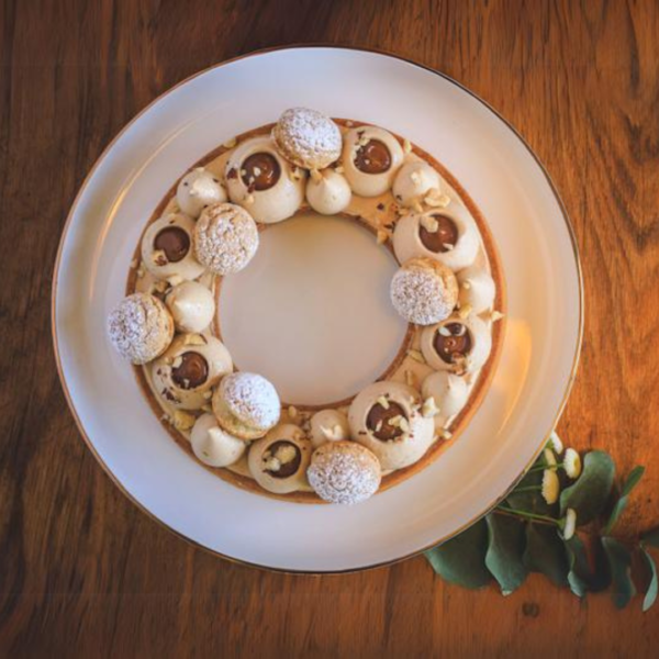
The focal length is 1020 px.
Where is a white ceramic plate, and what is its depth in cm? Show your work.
Pixel: (514, 377)
Opposite edges: (57, 346), (576, 271)
Apparent size = √((576 - 57)² + (346 - 271)²) = 524 px
Physical size ≈ 30.3 cm
Depth = focal length · physical size / apparent size = 1020 · 30.3 / 524 = 59.0 cm
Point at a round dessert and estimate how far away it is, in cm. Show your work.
Pixel: (417, 292)
Opposite edges: (253, 490), (375, 127)
Apparent size = √((375 - 253)² + (490 - 127)²) = 383 px
Physical size ≈ 20.9 cm
Depth = focal length · physical size / apparent size = 1020 · 20.9 / 383 = 55.7 cm
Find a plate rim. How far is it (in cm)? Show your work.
Pixel: (59, 261)
Opposite edges: (55, 349), (582, 270)
Apparent size = √((582 - 55)² + (349 - 270)²) = 533 px
Physical size ≈ 30.5 cm
Depth = focal length · physical size / apparent size = 1020 · 30.5 / 533 = 58.4 cm
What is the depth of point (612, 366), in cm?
61.1
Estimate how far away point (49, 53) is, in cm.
61.8
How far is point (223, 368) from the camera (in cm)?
56.3
